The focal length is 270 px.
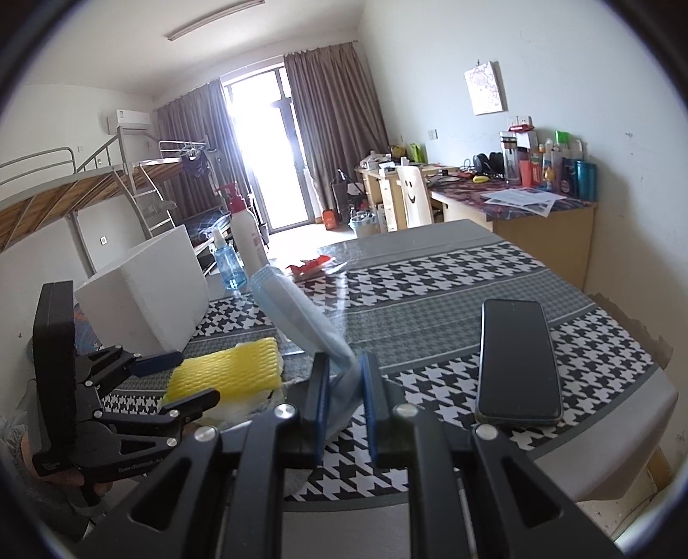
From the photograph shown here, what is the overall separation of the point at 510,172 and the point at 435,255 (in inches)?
33.84

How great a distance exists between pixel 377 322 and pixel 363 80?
3989 mm

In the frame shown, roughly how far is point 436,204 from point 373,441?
3.633ft

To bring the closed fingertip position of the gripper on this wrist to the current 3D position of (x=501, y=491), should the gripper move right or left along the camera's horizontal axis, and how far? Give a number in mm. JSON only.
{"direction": "right", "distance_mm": 35}

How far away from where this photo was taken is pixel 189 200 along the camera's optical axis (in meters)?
3.436

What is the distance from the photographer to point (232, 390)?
199 mm

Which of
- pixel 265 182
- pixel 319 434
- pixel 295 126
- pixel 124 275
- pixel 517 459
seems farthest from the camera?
pixel 265 182

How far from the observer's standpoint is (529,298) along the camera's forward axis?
277 mm

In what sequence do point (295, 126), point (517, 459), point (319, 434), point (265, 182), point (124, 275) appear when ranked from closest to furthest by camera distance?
point (517, 459) < point (319, 434) < point (124, 275) < point (295, 126) < point (265, 182)

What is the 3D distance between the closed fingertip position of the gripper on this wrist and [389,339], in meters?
0.161

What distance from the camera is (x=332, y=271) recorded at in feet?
1.524

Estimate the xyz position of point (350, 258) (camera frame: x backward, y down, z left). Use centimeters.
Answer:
(-50.3, -6.6, -1.1)

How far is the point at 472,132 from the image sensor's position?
4.280ft

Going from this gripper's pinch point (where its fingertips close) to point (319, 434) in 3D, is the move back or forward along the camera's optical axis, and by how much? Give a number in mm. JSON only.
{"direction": "back", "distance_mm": 60}

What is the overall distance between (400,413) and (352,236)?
3.022 m

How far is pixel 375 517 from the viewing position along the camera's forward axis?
0.406 ft

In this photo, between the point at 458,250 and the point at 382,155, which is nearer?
the point at 458,250

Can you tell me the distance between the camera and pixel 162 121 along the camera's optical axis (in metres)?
2.740

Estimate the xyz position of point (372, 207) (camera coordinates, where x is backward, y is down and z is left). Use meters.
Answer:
(-2.725, -0.918, -0.297)

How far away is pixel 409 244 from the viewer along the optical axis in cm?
50.3

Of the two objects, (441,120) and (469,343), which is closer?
(469,343)

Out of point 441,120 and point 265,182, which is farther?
point 265,182

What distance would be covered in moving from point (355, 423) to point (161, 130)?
474.2 cm

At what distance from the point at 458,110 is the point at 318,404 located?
6.390 ft

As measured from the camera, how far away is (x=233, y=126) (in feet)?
9.901

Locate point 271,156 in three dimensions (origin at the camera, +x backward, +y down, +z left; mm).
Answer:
(-3444, -2033, 1092)

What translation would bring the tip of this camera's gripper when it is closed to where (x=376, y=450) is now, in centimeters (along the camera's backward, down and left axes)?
(6.5, 0.8, -0.8)
